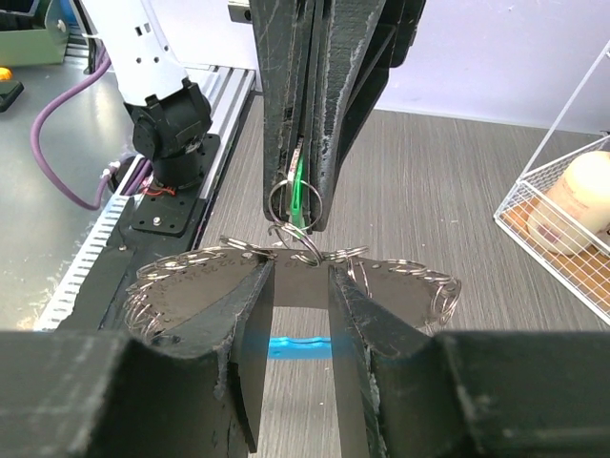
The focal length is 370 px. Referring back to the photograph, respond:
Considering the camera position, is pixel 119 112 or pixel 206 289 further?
pixel 119 112

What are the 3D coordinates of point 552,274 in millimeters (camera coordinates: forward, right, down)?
(470, 313, 58)

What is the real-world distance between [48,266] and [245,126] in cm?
35.0

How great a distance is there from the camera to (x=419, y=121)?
2.149ft

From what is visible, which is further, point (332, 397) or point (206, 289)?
point (332, 397)

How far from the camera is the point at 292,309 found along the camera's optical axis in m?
0.423

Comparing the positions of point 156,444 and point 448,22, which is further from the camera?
point 448,22

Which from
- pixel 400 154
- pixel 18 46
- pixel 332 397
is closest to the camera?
pixel 332 397

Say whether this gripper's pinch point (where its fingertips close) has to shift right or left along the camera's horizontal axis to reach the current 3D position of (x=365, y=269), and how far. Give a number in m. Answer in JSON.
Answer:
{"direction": "right", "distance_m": 0.028}

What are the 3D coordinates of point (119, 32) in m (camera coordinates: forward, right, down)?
(0.356, -0.180, -0.189)

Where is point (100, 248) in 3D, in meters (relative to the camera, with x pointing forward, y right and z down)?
(0.458, -0.254, 0.025)

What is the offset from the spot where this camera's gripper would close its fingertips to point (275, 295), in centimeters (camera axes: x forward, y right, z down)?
(1.7, -1.1, 1.2)

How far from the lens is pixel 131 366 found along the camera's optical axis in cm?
3.5

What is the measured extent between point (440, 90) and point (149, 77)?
0.540 metres

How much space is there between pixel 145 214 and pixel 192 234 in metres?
0.070

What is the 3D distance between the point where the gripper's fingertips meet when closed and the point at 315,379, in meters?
0.266

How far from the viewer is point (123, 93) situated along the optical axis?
40.3cm

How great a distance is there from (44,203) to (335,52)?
1.741 feet

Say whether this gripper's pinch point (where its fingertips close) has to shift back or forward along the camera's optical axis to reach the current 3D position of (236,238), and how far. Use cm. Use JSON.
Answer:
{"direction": "forward", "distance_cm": 33.2}

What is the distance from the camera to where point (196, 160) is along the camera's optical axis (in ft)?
1.639

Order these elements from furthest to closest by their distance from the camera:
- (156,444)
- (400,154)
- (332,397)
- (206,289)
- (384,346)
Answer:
(400,154)
(332,397)
(206,289)
(384,346)
(156,444)

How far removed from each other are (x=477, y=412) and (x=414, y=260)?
459mm

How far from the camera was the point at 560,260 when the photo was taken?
0.469 m

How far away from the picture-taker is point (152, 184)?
511mm

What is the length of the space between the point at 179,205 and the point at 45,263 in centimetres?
17.0

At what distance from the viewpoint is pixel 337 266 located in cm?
15.2

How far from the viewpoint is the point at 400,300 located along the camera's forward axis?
0.561ft
